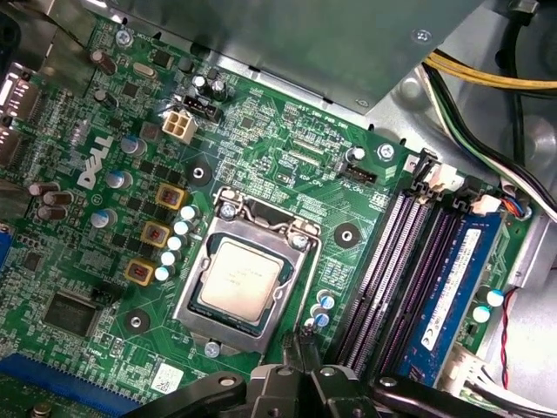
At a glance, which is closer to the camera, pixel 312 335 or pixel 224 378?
pixel 224 378

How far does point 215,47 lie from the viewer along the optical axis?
0.17m

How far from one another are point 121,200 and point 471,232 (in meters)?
0.16

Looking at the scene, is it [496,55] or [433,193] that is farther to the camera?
[496,55]

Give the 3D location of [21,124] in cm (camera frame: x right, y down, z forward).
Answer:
(-11.9, -4.1, 15.8)

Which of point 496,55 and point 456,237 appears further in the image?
point 496,55

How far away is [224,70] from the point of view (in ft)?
0.53

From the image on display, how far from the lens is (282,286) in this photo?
15.7cm

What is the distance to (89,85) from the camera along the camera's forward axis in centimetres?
15.9

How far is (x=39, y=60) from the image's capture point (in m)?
0.13

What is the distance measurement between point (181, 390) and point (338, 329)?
0.09 metres

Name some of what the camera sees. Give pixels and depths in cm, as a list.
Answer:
- blue memory stick [457,279]: 14.3 cm
- cpu [239,277]: 15.6 cm
- green motherboard [287,166]: 16.2 cm

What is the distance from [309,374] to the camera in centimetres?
10.9

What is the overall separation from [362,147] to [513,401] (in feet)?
0.39

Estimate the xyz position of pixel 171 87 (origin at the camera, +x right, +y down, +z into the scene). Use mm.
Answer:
(-50, -59, 160)

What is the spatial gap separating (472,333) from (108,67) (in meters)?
0.21

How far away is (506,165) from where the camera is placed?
16.2 cm

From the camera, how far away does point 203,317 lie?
156 mm
